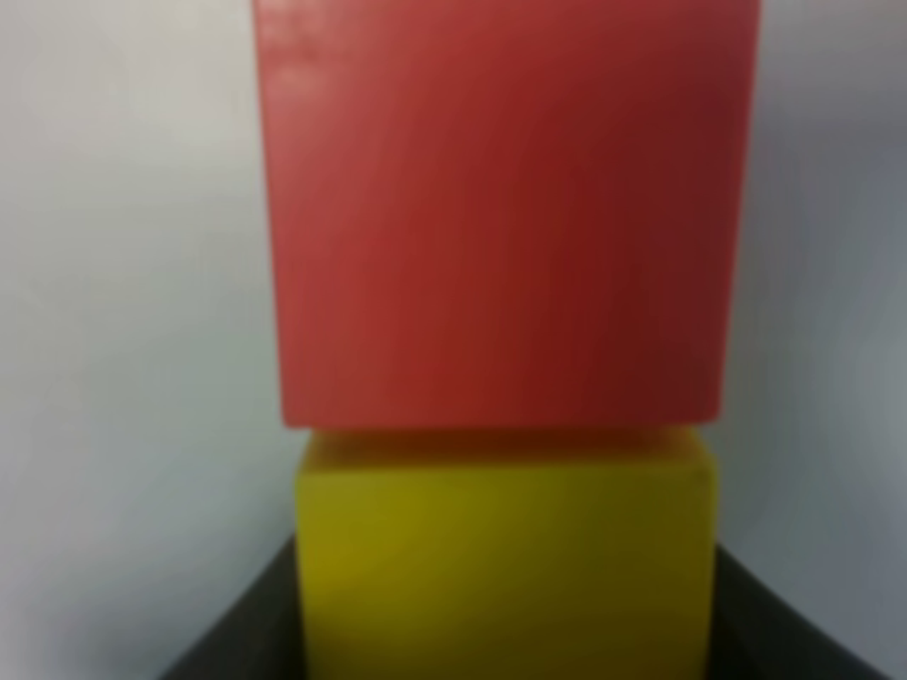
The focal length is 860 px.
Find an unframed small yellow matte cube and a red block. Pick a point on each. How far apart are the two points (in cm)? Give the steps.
Unframed small yellow matte cube: pixel (464, 556), depth ≈ 9.6 cm
Red block: pixel (505, 177), depth ≈ 8.2 cm
Offset in the image plane ≈ 4.0 cm
Depth offset = 9.6 - 8.2 = 1.4 cm
Straight-line distance = √(offset in the image plane² + depth offset²) = √(4.0² + 1.4²) = 4.2 cm
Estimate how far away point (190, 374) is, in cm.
12.7
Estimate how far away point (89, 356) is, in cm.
12.6
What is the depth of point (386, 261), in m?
0.084
